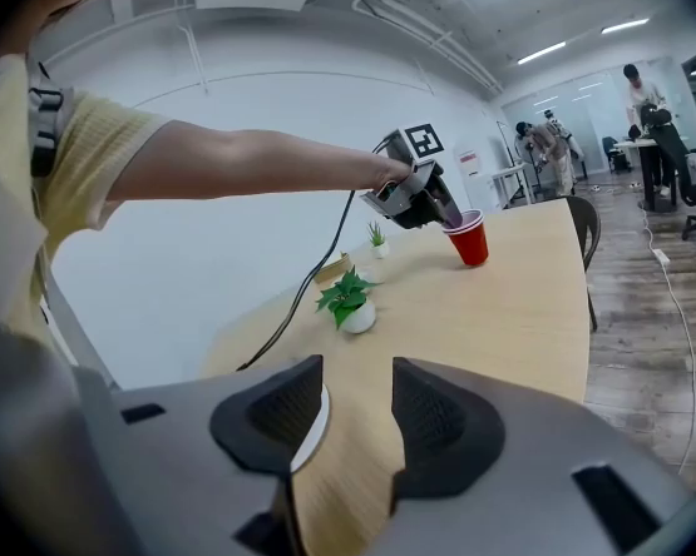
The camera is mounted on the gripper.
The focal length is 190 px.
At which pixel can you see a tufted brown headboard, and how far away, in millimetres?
Not in the image.
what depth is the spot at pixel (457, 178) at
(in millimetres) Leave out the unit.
1894
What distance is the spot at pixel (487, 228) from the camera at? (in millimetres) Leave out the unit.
442
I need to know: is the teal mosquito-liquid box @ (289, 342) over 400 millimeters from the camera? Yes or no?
No teal mosquito-liquid box visible.
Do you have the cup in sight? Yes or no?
Yes.
